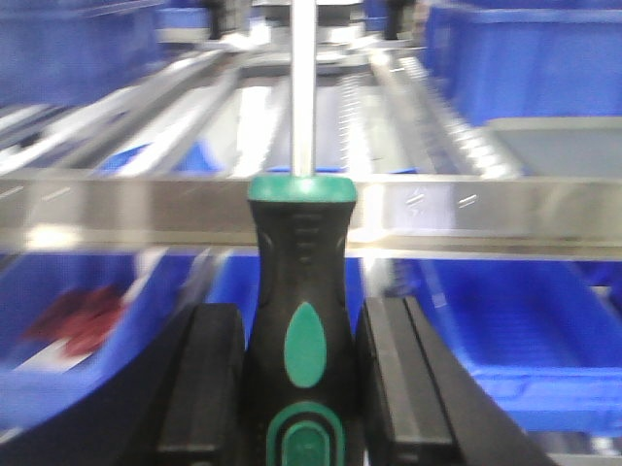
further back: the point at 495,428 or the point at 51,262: point at 51,262
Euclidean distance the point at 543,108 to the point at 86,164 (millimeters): 677
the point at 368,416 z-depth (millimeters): 90
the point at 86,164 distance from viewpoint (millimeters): 687
